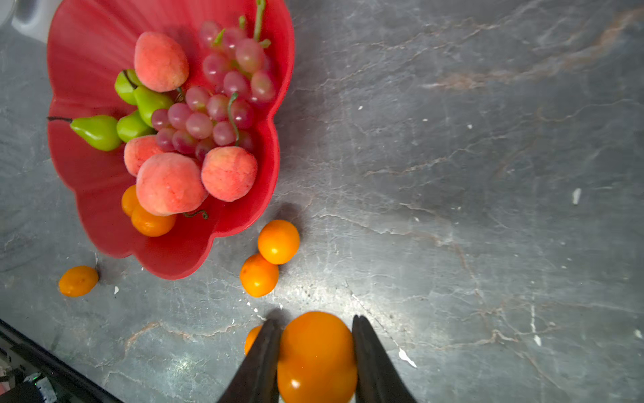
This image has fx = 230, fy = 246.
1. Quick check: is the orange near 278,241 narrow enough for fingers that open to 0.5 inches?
No.
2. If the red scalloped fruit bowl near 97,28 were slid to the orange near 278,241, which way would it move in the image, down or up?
down
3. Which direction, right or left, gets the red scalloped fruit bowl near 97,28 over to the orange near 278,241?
right
